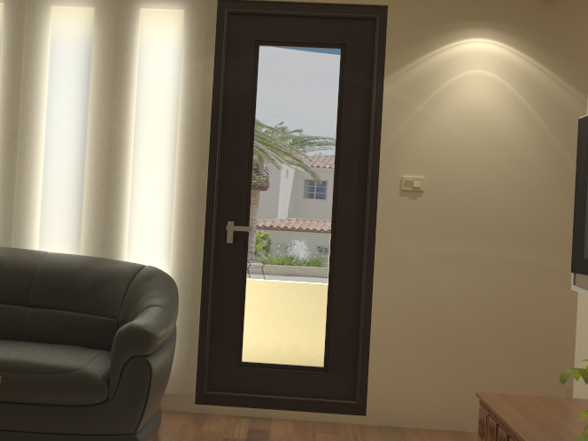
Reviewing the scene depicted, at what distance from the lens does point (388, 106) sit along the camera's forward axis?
4642 millimetres

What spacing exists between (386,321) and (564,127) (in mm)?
1533

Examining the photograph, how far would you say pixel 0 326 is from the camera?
13.8ft

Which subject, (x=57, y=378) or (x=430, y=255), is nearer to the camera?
(x=57, y=378)

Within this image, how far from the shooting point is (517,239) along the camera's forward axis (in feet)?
15.2

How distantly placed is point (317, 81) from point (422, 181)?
864 mm

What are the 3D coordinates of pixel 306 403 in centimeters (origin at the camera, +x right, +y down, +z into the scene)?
(7, 108, 464)

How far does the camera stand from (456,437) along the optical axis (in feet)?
14.7

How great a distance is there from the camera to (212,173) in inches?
183

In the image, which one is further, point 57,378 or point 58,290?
point 58,290

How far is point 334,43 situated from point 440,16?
638 millimetres

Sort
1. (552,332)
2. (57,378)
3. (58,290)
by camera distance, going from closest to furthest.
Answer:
(57,378) < (58,290) < (552,332)

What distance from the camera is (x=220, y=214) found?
15.3 ft

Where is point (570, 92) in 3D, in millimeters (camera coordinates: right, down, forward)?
(1606, -744, 4626)

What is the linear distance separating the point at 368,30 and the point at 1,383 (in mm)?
2818

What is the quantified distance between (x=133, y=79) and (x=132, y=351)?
180cm

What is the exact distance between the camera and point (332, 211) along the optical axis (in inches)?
184

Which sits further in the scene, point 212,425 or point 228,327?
point 228,327

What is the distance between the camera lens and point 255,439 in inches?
164

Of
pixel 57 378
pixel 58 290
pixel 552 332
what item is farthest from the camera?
pixel 552 332

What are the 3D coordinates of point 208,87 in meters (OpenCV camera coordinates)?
(-0.51, -0.79, 4.64)

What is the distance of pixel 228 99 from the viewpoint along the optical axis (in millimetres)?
4678

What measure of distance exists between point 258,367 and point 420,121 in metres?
1.74
